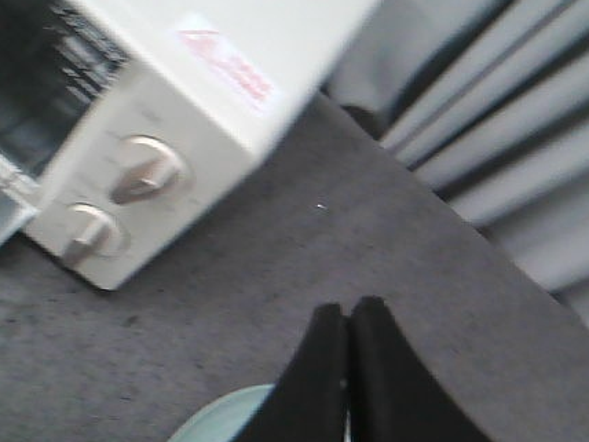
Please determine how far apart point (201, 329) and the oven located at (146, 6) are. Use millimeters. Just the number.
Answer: 248
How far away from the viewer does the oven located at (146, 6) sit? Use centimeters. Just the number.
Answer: 28.2
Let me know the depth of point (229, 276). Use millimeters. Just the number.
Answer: 499
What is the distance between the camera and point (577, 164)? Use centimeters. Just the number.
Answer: 60.1
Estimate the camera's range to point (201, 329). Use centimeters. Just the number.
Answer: 47.0
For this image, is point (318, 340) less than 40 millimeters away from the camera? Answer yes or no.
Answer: No.
